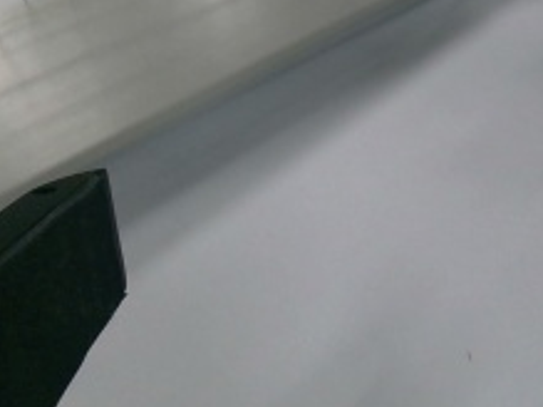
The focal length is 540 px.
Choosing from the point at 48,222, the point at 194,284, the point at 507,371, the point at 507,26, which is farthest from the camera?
the point at 507,26

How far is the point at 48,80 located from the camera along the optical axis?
0.930 feet

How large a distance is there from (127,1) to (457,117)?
0.209m

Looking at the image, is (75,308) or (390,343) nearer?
(75,308)

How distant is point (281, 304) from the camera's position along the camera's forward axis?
20.2 centimetres

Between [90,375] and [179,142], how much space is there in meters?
0.120

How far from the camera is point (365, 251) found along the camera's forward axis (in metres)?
0.217

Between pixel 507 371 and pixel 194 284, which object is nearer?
pixel 507 371

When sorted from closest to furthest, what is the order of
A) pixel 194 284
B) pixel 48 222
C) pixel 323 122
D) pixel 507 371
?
pixel 48 222 < pixel 507 371 < pixel 194 284 < pixel 323 122

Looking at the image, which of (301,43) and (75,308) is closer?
(75,308)

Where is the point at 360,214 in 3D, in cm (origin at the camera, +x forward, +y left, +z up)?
(23.0, -3.9, -0.5)

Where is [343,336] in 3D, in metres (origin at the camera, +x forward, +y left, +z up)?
(0.192, -0.026, -0.048)

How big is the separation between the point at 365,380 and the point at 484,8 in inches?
10.84

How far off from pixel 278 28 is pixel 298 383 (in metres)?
0.205

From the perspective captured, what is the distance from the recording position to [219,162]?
0.842 feet

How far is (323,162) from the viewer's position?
0.832 feet

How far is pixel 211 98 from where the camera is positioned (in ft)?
0.901

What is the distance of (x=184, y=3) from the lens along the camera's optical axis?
0.334 meters

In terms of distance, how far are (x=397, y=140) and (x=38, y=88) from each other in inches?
7.09

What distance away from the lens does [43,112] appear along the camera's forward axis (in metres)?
0.265

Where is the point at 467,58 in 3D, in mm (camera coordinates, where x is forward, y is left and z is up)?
(307, -116, 86)

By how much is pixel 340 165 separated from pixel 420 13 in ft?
0.501

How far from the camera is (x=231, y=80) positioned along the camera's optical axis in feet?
0.916
